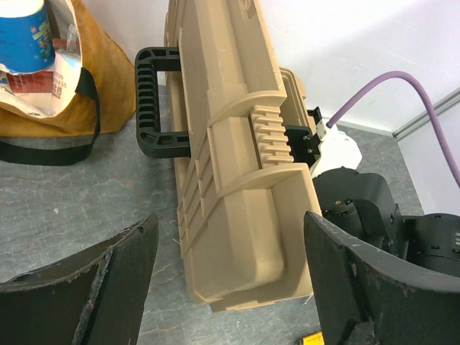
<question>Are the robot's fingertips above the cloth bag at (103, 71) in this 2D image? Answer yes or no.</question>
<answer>No.</answer>
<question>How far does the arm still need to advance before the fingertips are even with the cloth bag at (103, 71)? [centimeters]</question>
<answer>31.2 cm or so.</answer>
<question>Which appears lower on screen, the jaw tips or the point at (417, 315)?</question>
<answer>In the image, the point at (417, 315) appears lower than the jaw tips.</answer>
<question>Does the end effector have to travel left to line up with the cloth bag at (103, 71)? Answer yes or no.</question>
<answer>yes</answer>
